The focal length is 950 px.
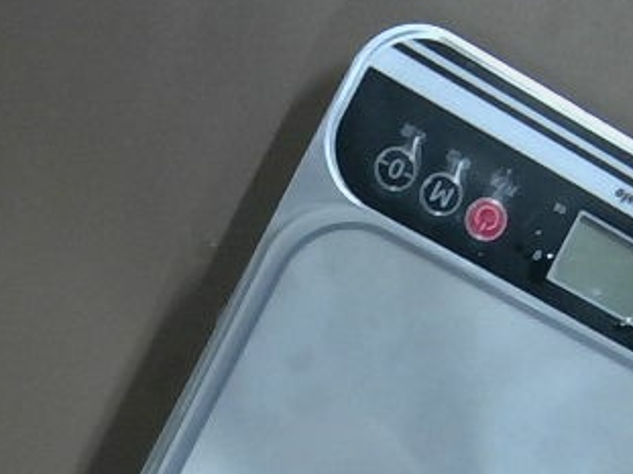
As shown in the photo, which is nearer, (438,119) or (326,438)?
(326,438)

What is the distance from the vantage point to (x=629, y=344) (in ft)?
0.892

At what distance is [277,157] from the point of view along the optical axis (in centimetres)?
27.5

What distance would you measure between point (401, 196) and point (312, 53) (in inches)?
1.99

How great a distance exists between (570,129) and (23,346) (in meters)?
0.164

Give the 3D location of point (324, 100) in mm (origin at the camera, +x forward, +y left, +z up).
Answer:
(277, -2, 39)

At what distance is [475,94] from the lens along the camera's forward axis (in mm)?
263

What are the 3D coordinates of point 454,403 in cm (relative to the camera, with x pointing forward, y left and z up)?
(24.6, -3.6, -4.4)

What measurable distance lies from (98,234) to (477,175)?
106 millimetres

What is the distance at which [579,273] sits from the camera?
0.882 feet

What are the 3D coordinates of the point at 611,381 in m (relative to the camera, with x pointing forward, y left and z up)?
(0.254, -0.079, -0.039)

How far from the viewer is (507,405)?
0.248m

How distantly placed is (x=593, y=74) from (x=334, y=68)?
7.8cm

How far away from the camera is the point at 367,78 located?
257mm

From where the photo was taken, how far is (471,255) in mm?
262

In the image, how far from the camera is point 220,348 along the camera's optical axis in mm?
237

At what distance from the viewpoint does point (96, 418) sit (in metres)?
0.267

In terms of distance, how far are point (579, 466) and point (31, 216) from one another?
0.165 metres

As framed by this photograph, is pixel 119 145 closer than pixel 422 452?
No

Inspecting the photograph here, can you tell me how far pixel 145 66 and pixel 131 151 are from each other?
24mm

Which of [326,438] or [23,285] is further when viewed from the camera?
[23,285]
